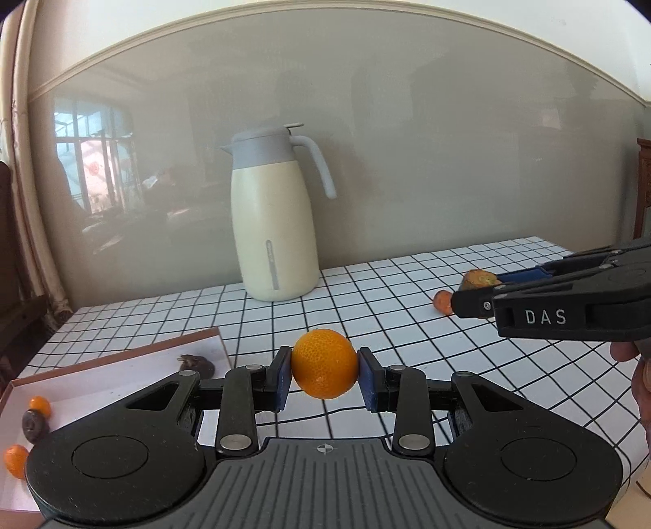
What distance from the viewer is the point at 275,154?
419 mm

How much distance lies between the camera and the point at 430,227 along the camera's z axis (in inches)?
24.87

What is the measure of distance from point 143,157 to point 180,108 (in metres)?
0.121

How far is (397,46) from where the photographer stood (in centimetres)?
47.7

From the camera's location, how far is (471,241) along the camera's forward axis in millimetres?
658

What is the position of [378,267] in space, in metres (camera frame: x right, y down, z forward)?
(0.101, -0.026, 0.578)

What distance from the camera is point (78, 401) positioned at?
267 mm

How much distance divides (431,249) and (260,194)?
0.404 meters

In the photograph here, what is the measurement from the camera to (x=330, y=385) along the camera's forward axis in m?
0.133

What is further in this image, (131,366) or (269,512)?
(131,366)

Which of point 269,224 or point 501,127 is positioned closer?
point 269,224

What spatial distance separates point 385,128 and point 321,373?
549 mm

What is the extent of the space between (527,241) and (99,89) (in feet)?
3.429

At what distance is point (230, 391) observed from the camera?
85 millimetres

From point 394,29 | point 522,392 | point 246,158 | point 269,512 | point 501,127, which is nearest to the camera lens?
point 269,512

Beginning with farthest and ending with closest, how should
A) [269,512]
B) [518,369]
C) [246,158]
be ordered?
[246,158]
[518,369]
[269,512]

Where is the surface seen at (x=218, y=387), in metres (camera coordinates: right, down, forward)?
(-0.036, 0.036, 0.095)

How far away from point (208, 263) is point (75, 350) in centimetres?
32.2

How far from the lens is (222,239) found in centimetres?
57.9

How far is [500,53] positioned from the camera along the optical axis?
49.2cm

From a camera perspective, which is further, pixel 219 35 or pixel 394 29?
pixel 394 29

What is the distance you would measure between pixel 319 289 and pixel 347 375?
1.281 feet

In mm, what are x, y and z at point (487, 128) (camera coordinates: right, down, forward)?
(372, -351, 564)
